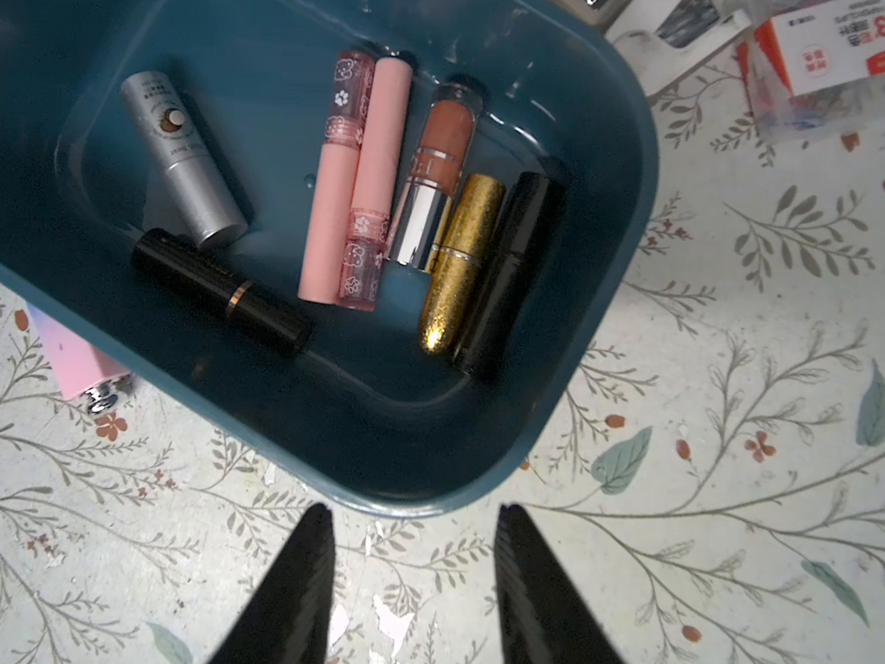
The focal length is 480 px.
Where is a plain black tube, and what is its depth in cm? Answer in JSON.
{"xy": [510, 272], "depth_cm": 19.9}
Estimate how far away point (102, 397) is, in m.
0.206
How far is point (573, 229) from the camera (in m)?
0.204
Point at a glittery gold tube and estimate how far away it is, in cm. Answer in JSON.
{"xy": [461, 265], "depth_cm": 20.1}
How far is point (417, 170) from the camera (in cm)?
20.4
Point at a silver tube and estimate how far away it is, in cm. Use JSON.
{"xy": [181, 161], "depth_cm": 20.2}
